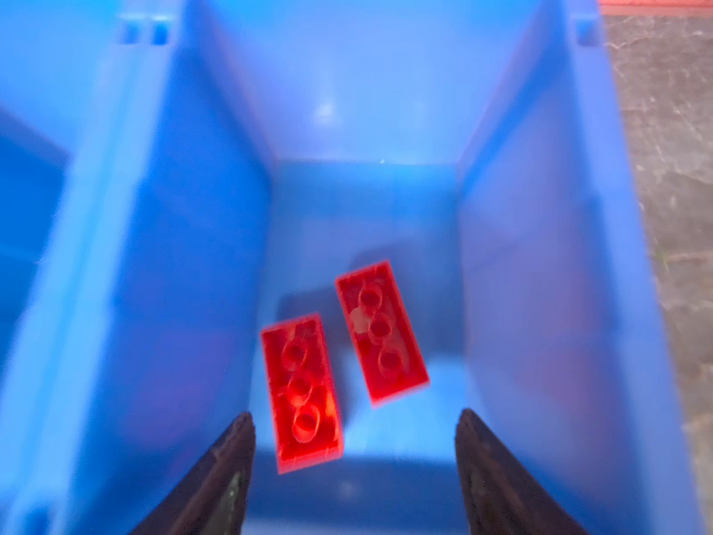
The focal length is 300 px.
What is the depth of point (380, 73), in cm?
14.1
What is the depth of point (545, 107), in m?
0.108
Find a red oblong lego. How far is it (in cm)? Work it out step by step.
Location: (304, 404)
Edges: (270, 397), (334, 389)
Size in the image = √((334 − 270)² + (397 − 389)²) = 64 px
True size ≈ 3.3 cm
Distance = focal length × true size / size in the image = 300 × 3.3 / 64 = 15.5 cm
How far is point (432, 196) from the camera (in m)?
0.199
